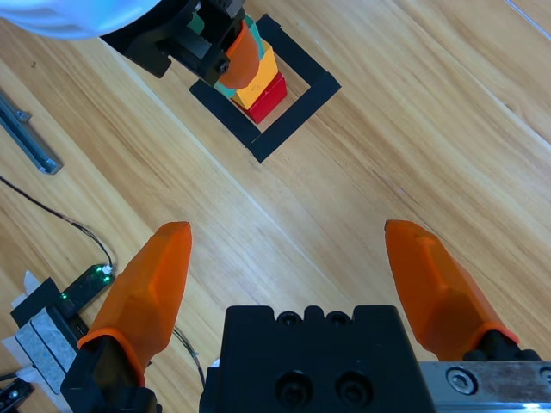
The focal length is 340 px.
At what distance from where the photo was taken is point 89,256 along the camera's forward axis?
0.327 meters

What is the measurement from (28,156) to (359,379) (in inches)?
14.64

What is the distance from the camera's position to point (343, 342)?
7.3cm

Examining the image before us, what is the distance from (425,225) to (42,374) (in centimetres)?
37.3

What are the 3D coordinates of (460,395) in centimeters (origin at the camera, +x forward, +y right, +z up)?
(7.0, 3.9, -3.8)

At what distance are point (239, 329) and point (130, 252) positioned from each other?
28.0cm

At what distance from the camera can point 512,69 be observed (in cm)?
29.2

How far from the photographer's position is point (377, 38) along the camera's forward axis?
12.06 inches

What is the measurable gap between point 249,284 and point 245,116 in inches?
6.16

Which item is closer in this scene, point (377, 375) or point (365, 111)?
point (377, 375)

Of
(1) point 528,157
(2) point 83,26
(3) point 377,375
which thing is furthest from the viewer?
(1) point 528,157

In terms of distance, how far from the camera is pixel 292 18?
1.036 ft

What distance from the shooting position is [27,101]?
0.341m

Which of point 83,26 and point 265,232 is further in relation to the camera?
point 265,232

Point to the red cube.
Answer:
(270, 92)

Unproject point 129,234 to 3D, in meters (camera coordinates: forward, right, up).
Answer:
(0.324, -0.141, -0.020)

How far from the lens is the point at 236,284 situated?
31.2 centimetres

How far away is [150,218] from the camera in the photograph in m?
0.323
